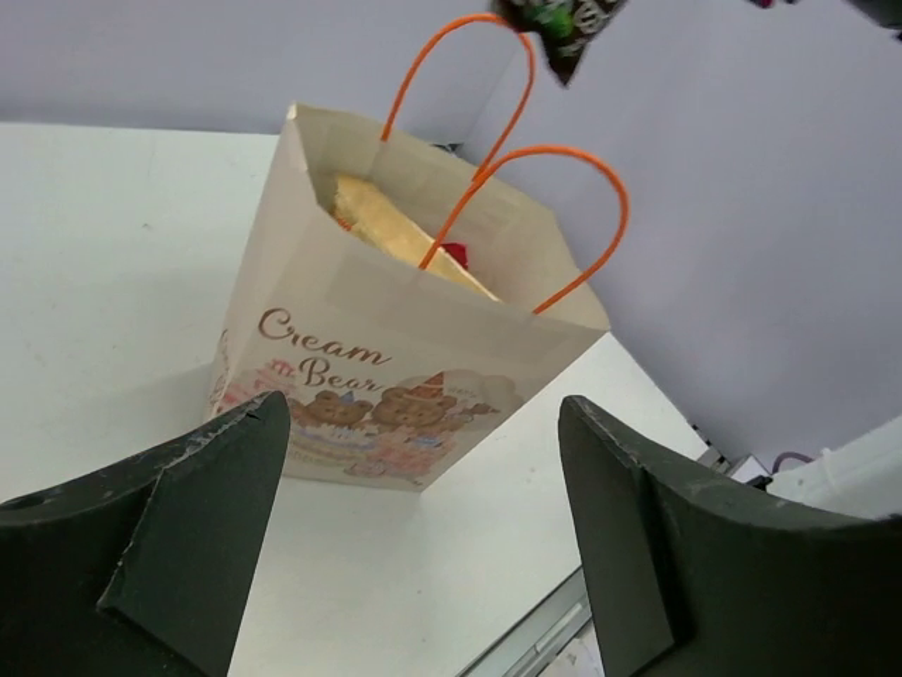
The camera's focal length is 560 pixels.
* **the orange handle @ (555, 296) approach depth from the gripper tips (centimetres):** 18.2
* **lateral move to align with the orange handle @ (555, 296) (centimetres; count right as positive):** +8.3
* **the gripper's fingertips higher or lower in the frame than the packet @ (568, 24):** lower
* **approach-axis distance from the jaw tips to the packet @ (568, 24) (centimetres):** 19.9
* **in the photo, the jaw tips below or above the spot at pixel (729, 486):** above
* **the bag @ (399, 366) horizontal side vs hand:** left
